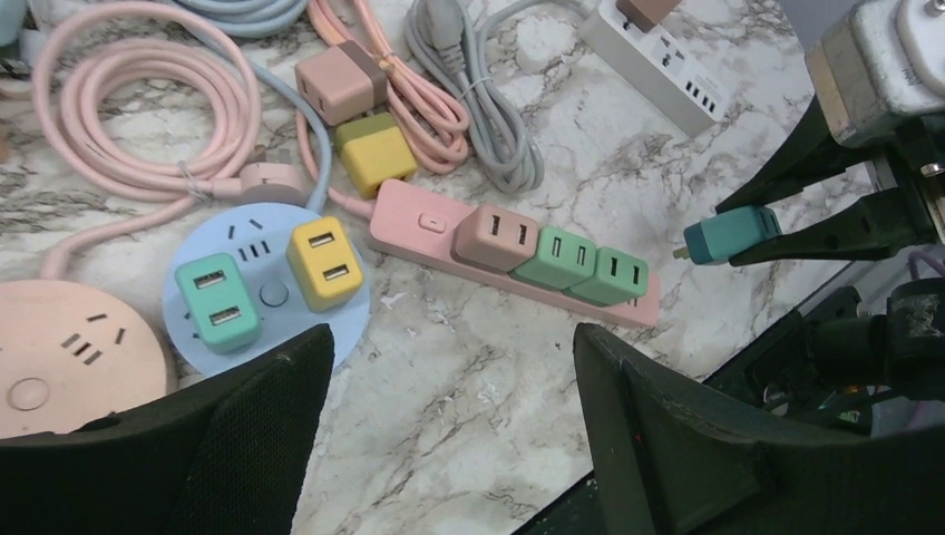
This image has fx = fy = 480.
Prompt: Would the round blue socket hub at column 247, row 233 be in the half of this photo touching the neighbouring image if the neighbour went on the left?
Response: yes

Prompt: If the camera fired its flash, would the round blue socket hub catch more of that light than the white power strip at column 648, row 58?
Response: yes

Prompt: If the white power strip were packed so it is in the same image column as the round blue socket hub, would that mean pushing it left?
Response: yes

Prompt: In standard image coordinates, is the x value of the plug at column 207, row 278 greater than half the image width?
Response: no

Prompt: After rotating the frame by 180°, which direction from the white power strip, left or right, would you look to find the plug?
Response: right

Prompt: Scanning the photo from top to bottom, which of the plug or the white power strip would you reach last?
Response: the plug

